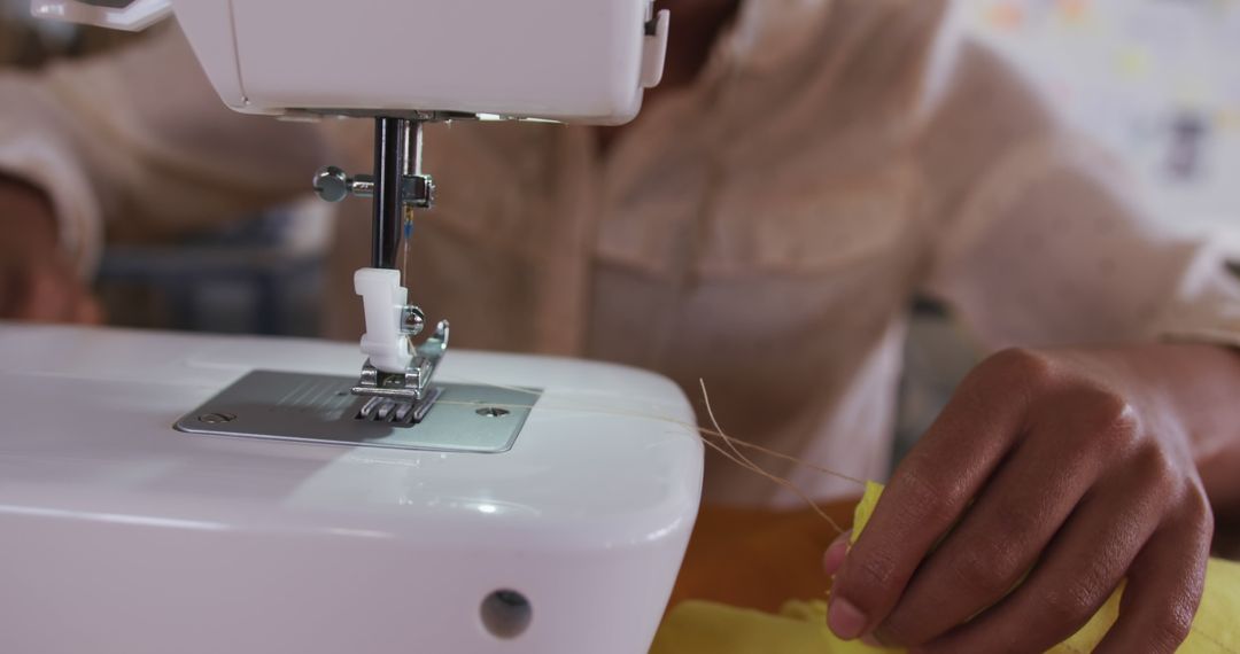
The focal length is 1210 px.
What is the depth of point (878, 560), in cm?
26.7
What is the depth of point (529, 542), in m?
0.239
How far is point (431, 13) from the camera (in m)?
0.269
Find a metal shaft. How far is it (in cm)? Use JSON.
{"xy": [388, 188], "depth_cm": 29.3}
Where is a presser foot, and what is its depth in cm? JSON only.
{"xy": [403, 386], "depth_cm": 30.5}
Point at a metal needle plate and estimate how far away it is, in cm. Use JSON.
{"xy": [343, 407], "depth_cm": 30.1}
